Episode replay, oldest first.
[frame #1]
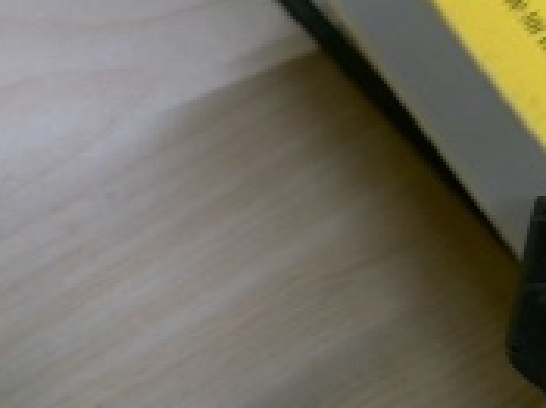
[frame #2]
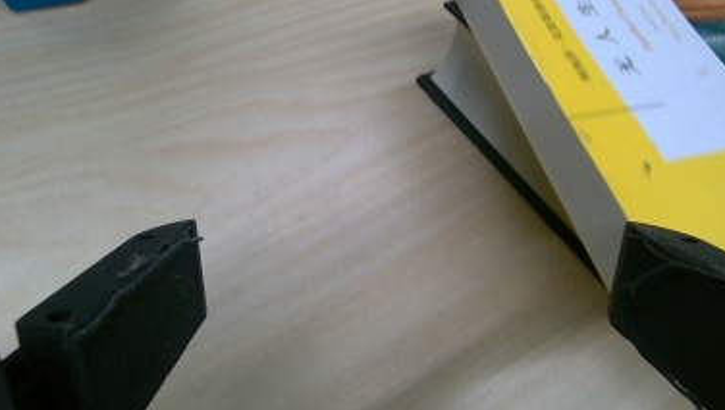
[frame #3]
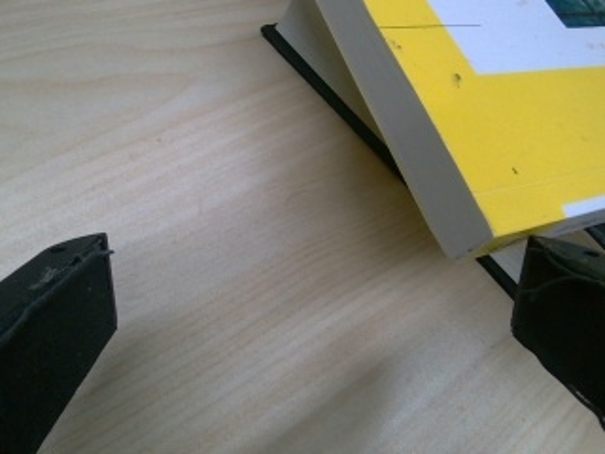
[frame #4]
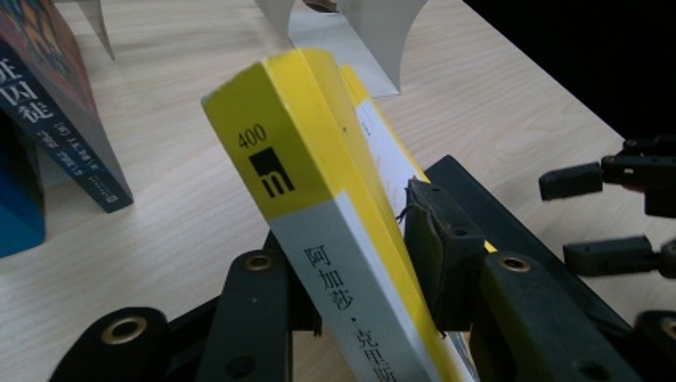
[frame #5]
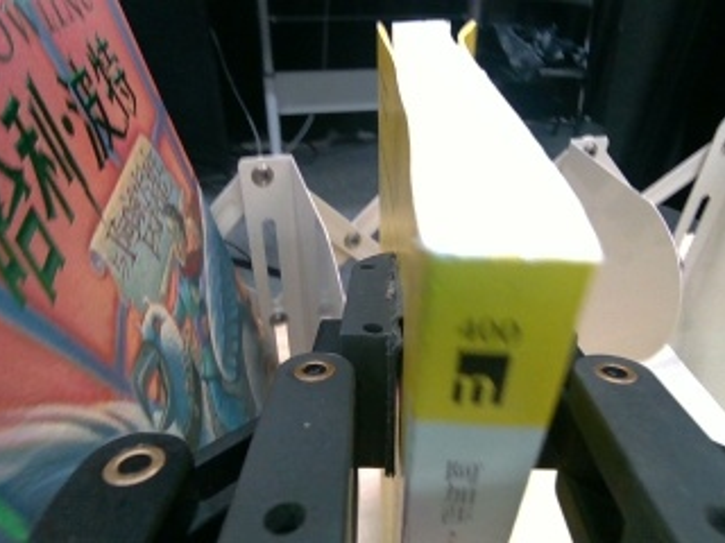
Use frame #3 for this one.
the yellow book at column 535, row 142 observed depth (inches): 4.3
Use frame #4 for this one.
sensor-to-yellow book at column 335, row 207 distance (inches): 2.5
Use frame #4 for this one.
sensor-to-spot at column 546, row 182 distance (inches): 9.9
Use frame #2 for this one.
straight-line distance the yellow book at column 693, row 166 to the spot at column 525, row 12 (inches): 2.5
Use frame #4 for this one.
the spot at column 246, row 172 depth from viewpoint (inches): 2.6
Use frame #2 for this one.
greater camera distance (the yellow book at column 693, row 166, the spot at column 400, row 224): spot at column 400, row 224
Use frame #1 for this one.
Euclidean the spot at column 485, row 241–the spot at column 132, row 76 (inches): 3.3
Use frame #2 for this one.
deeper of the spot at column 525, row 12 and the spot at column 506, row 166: spot at column 506, row 166
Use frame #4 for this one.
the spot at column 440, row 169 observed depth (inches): 10.0
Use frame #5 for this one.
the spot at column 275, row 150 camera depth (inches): 72.0
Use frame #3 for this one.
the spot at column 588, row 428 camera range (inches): 5.1
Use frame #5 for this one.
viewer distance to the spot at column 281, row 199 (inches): 9.0
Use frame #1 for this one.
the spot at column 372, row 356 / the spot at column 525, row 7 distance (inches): 2.6
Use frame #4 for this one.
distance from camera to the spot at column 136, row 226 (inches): 8.1
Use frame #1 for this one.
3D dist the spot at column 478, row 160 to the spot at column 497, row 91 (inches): 0.5
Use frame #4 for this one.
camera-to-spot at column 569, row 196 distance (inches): 9.9
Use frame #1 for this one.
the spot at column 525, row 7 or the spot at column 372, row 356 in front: spot at column 525, row 7
